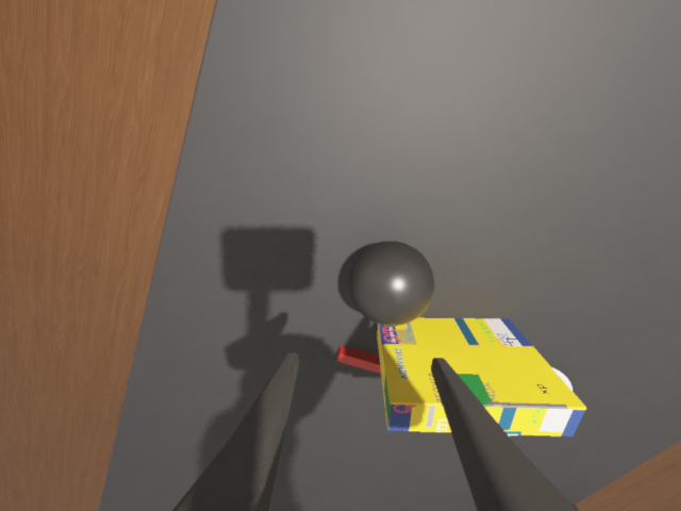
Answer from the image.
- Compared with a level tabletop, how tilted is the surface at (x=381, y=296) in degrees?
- 21°
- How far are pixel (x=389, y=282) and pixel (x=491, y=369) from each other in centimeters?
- 9.2 cm
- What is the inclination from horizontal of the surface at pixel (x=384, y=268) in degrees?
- 48°
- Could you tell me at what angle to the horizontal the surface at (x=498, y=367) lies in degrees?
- 90°
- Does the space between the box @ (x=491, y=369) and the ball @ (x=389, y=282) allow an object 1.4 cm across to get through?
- yep
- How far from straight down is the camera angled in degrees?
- 23°
